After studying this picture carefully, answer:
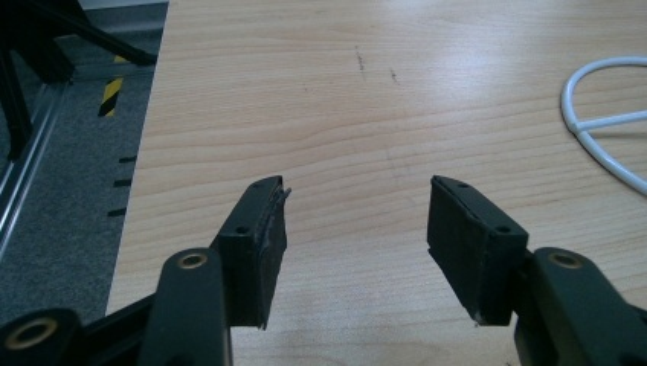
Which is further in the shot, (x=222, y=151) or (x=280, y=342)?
(x=222, y=151)

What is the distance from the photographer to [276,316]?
0.14 metres

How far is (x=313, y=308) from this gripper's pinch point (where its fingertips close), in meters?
0.06

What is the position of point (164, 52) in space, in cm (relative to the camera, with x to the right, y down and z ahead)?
(-12.3, -10.1, 25.4)

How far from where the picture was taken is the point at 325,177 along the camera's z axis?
0.19 metres

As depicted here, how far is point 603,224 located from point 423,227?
0.09 m

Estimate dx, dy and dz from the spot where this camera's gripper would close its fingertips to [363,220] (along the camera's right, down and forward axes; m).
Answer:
(0.011, 0.012, 0.058)

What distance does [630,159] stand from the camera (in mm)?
190

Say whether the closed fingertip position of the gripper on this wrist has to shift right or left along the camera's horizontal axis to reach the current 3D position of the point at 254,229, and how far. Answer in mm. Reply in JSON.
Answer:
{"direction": "left", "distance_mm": 25}

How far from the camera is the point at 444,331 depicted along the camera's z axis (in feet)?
0.46

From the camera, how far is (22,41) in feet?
3.25

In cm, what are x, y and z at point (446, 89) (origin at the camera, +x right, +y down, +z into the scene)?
(8.4, -6.5, 22.6)

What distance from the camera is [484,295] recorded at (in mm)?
76

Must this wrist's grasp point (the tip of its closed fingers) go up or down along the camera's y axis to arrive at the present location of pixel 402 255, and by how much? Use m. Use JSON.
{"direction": "down", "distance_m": 0.027}

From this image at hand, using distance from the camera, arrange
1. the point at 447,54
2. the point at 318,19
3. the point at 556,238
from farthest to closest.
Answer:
1. the point at 318,19
2. the point at 447,54
3. the point at 556,238

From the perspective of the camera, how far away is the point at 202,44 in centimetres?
25.8

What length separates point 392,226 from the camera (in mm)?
169

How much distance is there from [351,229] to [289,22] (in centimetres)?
19.5

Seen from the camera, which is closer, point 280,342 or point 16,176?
point 280,342

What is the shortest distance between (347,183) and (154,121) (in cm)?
13.3

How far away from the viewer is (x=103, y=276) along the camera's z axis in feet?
2.55

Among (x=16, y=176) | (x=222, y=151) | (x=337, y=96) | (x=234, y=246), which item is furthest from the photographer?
(x=16, y=176)

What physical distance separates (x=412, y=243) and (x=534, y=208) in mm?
70

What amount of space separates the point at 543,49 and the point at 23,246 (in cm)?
111.6

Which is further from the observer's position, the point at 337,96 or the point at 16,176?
the point at 16,176

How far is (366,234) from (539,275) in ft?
0.34

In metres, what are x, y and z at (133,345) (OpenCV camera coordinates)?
(-0.035, 0.030, 0.061)
